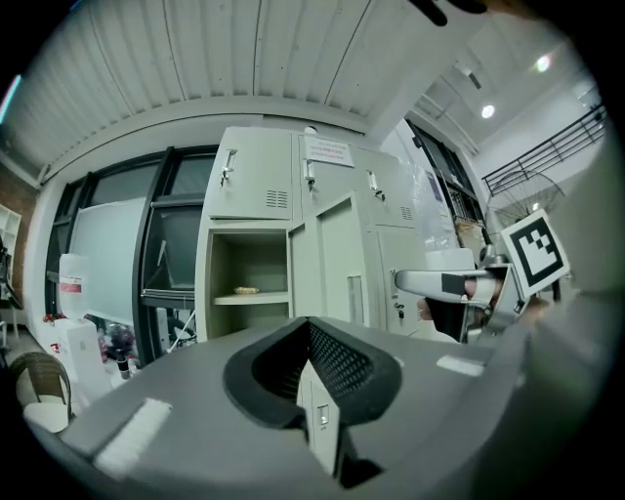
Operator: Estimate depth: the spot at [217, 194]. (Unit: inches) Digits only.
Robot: 15.8
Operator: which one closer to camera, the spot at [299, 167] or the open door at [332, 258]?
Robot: open door at [332, 258]
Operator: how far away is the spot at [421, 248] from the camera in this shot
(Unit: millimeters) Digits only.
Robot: 592
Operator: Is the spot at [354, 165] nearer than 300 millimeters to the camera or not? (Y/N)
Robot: N
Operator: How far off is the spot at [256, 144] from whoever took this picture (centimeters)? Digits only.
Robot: 48.3
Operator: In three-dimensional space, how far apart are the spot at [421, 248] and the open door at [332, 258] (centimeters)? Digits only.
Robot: 55.0
